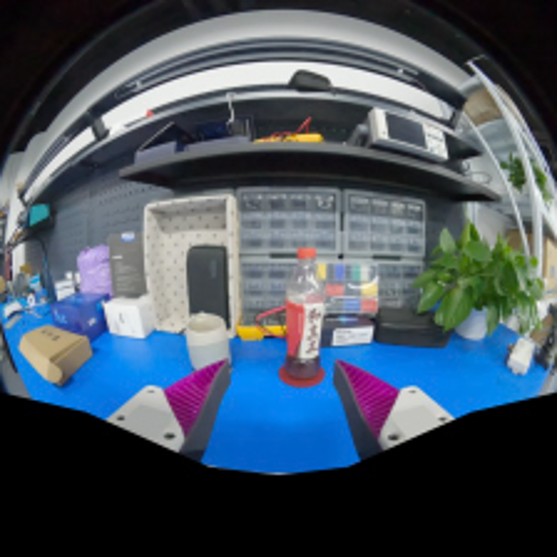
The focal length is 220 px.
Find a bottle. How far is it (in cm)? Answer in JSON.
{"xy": [304, 292], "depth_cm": 32.5}
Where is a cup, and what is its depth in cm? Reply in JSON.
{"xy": [207, 341], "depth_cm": 33.5}
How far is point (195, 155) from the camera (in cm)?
40.1
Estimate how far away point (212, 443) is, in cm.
21.1
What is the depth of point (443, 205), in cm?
66.0
